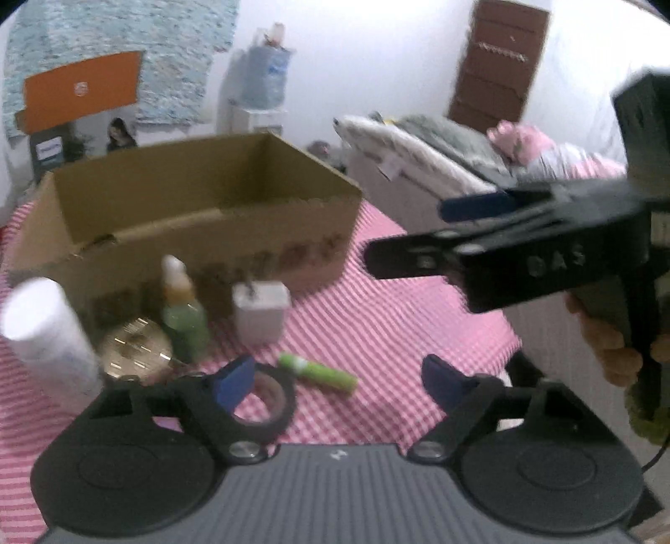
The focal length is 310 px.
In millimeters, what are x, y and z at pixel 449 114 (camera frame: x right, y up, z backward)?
(1127, 1735, -2646)

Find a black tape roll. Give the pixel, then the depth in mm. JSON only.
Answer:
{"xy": [266, 398], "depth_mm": 226}

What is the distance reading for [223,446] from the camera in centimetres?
6.2

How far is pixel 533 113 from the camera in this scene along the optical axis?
2.04 meters

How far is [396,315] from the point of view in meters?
0.33

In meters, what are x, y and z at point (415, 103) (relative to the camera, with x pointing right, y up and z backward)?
(0.691, 1.615, -2.354)

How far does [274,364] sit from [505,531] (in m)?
0.24

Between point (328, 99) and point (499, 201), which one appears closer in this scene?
point (499, 201)

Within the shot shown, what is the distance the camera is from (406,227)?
789 millimetres

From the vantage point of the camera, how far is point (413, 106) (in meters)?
2.36

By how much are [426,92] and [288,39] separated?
4.593ft

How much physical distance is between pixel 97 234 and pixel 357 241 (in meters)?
0.36

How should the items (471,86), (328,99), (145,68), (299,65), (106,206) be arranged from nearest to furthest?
(106,206) → (145,68) → (299,65) → (328,99) → (471,86)

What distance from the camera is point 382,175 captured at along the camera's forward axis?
2.567 feet

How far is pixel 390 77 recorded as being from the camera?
80.41 inches

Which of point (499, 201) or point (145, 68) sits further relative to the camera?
point (145, 68)

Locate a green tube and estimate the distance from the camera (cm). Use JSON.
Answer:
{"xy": [319, 370], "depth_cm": 24.4}

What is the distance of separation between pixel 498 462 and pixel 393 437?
190mm

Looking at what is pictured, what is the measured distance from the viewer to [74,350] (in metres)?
0.15
